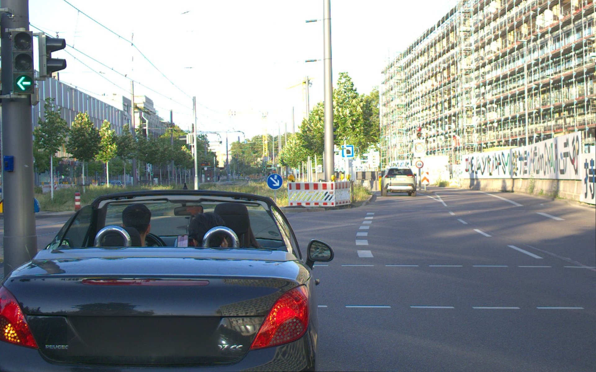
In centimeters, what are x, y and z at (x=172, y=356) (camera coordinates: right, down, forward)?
(-57, 79, 486)

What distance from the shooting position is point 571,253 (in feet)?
64.8

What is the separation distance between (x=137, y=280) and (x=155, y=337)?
0.28 meters

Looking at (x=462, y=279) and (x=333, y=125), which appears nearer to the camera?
(x=462, y=279)

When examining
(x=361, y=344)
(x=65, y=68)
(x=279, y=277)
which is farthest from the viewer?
(x=65, y=68)

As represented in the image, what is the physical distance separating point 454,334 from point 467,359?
4.55 ft

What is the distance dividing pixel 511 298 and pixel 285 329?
8.23 m

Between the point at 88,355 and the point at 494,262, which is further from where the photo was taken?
the point at 494,262

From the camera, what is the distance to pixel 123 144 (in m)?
77.2

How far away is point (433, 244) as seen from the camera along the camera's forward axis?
71.3 ft

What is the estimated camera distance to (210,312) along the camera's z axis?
16.3 feet

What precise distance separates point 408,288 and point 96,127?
2186 inches

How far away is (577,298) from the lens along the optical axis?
12840mm

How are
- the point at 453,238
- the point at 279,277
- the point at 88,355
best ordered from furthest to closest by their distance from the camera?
the point at 453,238, the point at 279,277, the point at 88,355

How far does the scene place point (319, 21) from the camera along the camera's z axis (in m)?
42.3

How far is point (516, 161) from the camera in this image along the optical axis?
74.7 meters

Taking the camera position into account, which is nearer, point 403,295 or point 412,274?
point 403,295

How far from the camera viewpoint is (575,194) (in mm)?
48290

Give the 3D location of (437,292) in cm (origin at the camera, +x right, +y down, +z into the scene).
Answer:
(179, 138, 1339)

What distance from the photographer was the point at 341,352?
8887 mm

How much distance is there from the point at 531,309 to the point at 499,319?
1097 mm

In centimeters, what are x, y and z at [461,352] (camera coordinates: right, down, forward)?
(140, 143, 899)

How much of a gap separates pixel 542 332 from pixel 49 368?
6.14 meters
